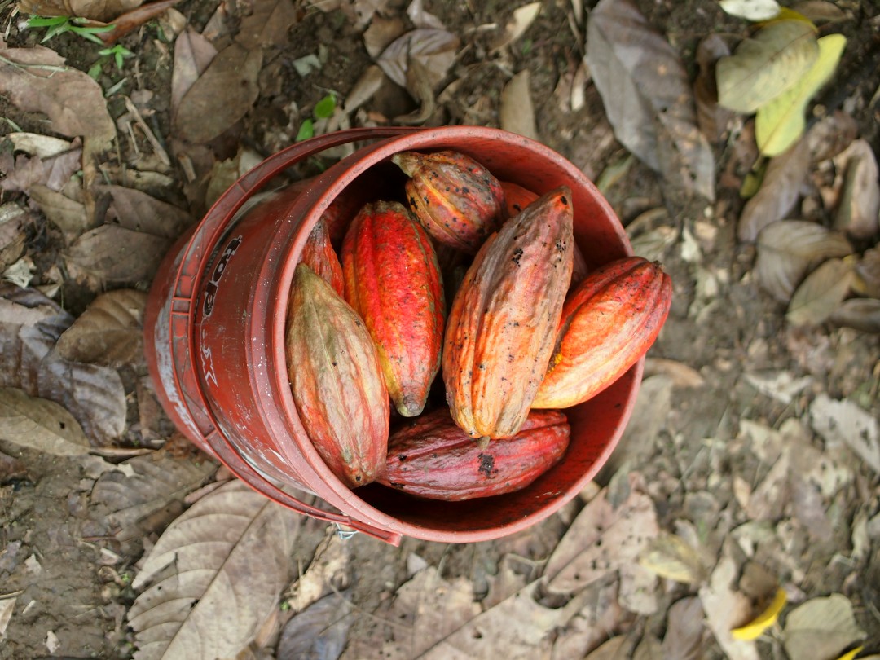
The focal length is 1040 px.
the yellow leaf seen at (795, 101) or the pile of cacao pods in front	the pile of cacao pods
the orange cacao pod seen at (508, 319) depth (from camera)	67.8 cm
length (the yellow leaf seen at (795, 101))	14.2 cm
